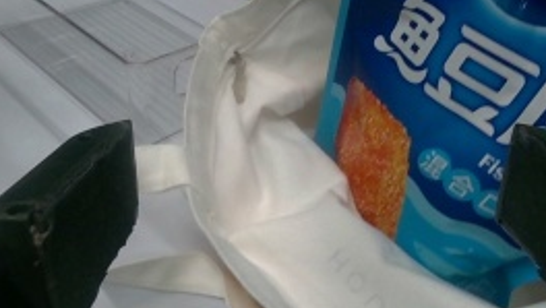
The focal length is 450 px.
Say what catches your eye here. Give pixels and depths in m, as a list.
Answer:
- packet [505,65]: 0.185 m

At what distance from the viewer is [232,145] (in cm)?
26.8

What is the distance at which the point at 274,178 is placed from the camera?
0.264 meters

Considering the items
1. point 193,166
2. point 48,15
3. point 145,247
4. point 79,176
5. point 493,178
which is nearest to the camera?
point 79,176

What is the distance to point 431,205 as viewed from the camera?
219 mm

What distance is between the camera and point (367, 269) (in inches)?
7.88

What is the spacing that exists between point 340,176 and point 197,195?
0.086 m

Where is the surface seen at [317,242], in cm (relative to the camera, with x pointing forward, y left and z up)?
(21.1, -2.1, -4.1)

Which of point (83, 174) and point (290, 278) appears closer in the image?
point (83, 174)

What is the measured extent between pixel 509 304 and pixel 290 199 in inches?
4.73

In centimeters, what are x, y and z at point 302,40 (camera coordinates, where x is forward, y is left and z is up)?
(32.4, -2.2, 8.3)

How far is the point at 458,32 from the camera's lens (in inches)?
7.71

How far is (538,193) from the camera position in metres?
0.083

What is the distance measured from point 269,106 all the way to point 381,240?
0.405 feet

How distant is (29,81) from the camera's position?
39.6 centimetres

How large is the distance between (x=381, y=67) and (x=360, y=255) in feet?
0.318

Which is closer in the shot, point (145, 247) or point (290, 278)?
point (290, 278)

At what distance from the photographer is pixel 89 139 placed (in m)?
0.083
